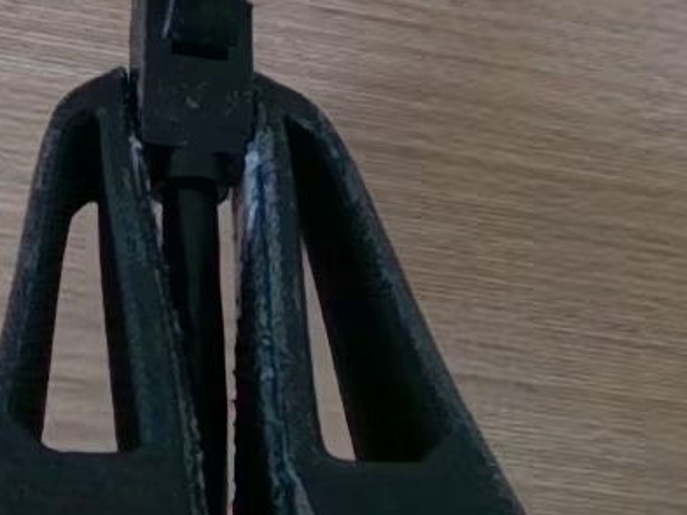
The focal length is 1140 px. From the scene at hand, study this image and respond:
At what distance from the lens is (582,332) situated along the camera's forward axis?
15.0 cm

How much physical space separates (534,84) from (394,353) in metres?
0.067

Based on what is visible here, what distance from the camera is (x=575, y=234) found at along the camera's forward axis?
15.1 cm

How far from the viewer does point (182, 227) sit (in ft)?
0.353

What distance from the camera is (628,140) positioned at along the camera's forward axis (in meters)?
0.155

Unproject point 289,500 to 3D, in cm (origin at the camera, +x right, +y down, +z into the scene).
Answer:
(-0.4, 1.7, 8.3)

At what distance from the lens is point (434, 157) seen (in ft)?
0.482

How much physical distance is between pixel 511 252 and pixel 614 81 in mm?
27

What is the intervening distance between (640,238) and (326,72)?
0.044 metres

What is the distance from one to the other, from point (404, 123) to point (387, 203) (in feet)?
0.035

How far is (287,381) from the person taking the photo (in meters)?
0.090

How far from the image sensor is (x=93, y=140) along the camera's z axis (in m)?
0.112

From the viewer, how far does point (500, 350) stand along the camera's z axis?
14.6cm

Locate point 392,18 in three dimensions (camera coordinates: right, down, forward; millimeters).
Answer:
(6, -30, 148)

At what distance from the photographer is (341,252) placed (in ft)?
0.349

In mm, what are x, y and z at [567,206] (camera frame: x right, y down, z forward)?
(27, -7, 151)

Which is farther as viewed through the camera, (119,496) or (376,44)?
(376,44)

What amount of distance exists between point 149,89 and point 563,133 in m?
0.062

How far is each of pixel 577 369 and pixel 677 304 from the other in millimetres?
16
